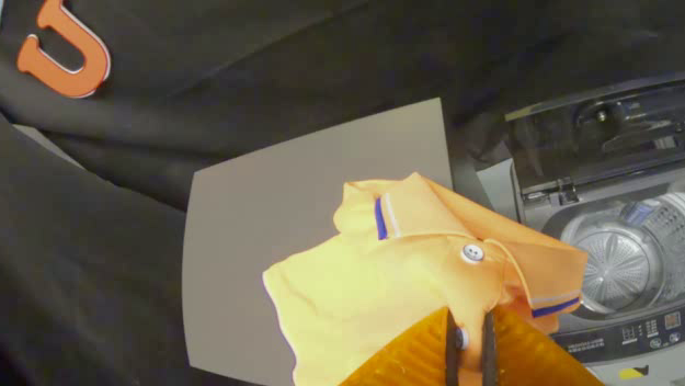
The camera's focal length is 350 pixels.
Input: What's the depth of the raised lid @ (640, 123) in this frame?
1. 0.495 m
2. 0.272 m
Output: 2.
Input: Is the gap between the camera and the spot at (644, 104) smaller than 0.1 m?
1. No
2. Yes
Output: 1.
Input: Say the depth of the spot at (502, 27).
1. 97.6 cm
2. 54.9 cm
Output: 2.
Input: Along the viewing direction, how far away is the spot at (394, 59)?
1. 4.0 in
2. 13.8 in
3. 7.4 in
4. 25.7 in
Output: 4.
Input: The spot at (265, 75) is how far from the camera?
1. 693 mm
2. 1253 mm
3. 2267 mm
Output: 1.
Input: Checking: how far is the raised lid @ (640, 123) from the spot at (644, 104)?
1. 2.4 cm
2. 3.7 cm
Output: 2.
